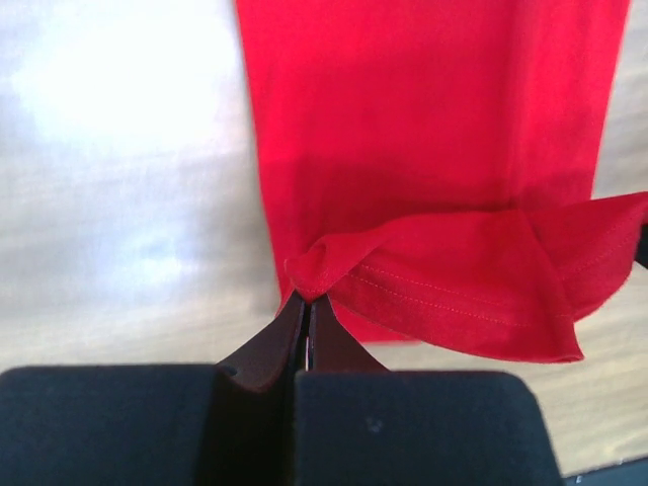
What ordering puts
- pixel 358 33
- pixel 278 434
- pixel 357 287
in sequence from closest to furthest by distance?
pixel 278 434, pixel 357 287, pixel 358 33

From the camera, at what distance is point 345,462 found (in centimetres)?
2.9

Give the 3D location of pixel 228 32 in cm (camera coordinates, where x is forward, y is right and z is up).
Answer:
(17.2, -4.3, 9.4)

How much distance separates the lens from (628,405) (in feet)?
1.01

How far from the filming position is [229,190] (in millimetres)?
195

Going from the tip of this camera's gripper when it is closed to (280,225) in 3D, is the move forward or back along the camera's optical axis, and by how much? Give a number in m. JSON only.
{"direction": "forward", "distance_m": 0.054}

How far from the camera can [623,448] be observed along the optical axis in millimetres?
324

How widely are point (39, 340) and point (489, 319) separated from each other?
0.719 ft

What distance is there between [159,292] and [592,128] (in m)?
0.25

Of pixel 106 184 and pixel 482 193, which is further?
pixel 482 193

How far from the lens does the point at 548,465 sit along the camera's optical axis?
2.9 centimetres

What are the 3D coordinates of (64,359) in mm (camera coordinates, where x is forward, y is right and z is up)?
(210, -141, -60)

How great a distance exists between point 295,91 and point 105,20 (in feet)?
0.27

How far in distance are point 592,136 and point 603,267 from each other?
0.326 ft

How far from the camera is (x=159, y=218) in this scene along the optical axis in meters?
0.19

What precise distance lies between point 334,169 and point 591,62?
14.5 cm

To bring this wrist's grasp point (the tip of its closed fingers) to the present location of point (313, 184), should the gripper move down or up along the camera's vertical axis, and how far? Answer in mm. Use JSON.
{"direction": "up", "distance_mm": 50}

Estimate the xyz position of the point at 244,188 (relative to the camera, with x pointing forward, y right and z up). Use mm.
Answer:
(196, -41, 29)

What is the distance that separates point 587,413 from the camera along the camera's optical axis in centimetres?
30.2

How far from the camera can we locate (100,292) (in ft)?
0.66

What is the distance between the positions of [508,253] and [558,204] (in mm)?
88

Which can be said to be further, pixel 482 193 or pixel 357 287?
pixel 482 193

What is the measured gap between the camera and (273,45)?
175 millimetres

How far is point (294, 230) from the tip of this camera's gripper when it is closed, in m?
0.06

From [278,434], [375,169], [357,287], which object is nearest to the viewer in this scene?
[278,434]

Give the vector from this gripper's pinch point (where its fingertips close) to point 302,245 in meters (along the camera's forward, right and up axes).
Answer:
(0.056, -0.006, 0.020)

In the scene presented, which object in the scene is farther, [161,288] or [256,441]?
[161,288]
